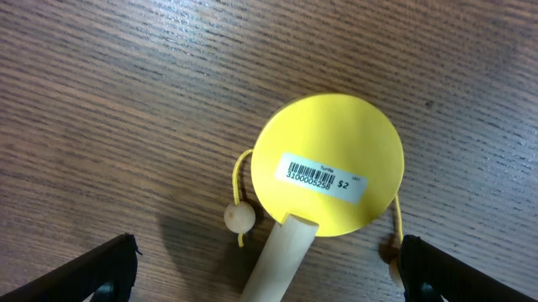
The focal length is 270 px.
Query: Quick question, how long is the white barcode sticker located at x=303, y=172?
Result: 3.0 cm.
